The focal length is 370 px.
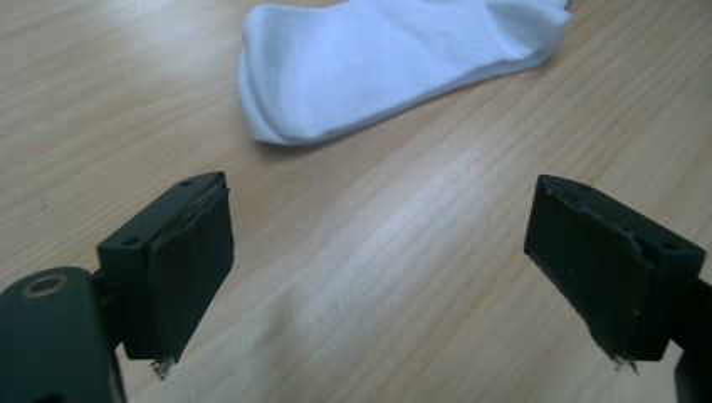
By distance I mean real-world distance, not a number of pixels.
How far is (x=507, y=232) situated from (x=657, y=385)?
72 millimetres

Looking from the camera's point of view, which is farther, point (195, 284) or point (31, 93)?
point (31, 93)

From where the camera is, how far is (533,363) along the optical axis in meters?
0.130

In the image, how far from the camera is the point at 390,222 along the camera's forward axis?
0.155 meters

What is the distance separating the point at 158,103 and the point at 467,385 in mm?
189

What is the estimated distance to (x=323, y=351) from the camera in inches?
5.13

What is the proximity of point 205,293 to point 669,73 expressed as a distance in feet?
0.842

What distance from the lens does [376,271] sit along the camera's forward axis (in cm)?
14.5

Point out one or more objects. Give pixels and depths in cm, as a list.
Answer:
- sock (395, 62): 18.9 cm

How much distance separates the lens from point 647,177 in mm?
168

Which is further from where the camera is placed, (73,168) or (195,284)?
(73,168)

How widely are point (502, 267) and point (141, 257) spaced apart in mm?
129

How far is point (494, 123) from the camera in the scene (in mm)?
182

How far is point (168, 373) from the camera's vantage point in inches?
4.94

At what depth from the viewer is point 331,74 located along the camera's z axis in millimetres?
186

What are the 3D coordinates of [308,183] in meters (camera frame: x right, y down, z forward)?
(-0.021, -0.008, 0.163)

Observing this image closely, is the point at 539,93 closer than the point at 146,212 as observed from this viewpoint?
No

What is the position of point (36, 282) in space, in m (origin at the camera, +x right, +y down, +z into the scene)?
(-0.056, 0.014, 0.064)
